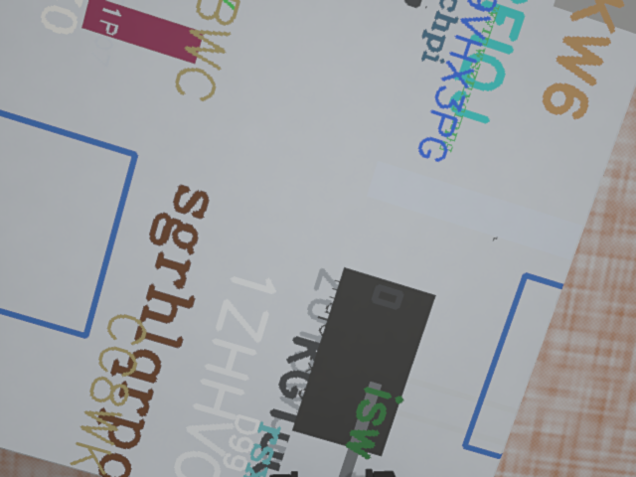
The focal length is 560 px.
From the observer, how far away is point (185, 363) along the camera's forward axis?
0.421 feet

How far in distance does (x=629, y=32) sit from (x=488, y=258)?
0.06 meters

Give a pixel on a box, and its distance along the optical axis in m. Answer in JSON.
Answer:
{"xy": [291, 226], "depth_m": 0.125}

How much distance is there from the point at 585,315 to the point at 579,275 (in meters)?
0.01

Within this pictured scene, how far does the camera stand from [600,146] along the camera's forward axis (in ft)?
0.41

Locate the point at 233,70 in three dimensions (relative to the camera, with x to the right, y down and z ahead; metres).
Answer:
(-0.018, -0.036, 0.121)

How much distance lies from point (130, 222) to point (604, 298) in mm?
147

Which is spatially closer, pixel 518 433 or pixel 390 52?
pixel 390 52

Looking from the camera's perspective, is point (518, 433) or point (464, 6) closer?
point (464, 6)

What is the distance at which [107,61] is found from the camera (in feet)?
0.40

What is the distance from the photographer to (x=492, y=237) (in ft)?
0.41

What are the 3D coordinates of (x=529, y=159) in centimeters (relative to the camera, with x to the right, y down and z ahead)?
(4.7, -1.8, 12.5)

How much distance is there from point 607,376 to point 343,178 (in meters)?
0.12

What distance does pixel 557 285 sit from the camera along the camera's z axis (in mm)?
128

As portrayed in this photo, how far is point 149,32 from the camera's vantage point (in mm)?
120

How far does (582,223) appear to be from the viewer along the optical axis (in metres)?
0.13

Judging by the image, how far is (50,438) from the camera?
0.13m
